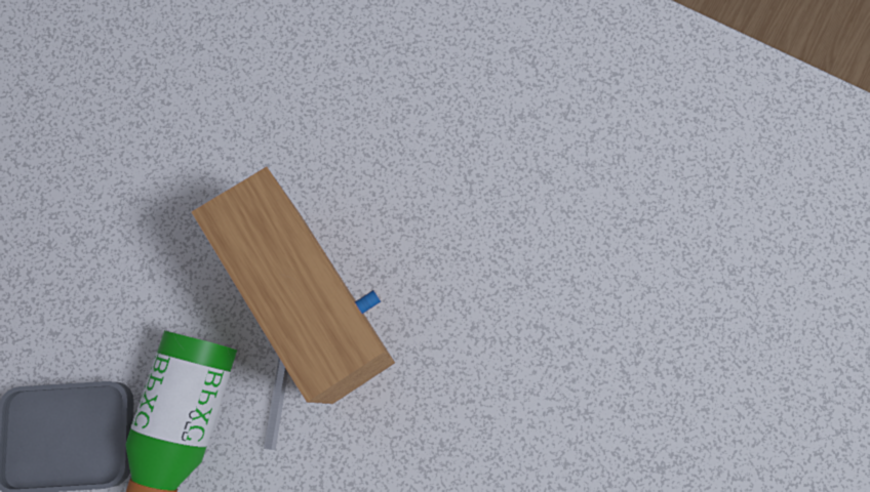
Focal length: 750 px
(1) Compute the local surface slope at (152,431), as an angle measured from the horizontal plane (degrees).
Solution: 9
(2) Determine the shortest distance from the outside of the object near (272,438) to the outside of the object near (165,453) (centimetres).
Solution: 2.8
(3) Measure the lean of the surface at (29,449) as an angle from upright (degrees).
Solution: 90
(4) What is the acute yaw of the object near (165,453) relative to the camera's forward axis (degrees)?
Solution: 16
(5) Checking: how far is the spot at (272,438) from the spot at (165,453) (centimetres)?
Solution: 6.9
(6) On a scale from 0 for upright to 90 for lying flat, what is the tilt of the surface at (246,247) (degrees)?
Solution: 90
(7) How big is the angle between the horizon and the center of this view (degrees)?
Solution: 77
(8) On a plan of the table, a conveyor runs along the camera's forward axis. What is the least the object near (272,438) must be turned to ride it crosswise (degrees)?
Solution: 83
